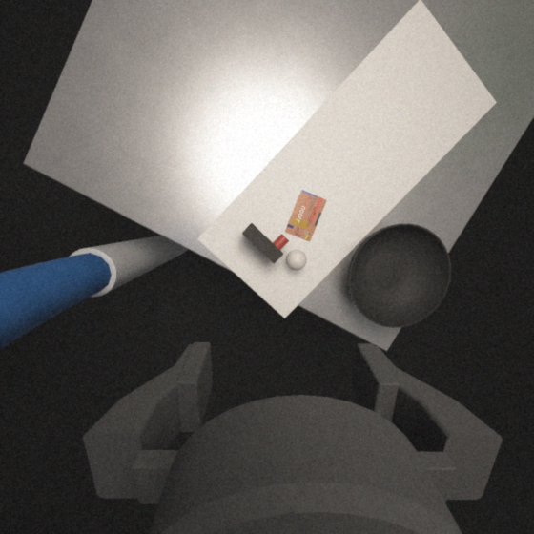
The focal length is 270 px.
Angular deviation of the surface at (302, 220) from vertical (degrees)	90
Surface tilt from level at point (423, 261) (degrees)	43
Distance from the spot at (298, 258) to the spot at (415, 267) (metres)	0.247
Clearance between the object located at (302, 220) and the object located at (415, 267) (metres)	0.085
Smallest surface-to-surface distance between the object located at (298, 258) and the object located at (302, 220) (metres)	0.025
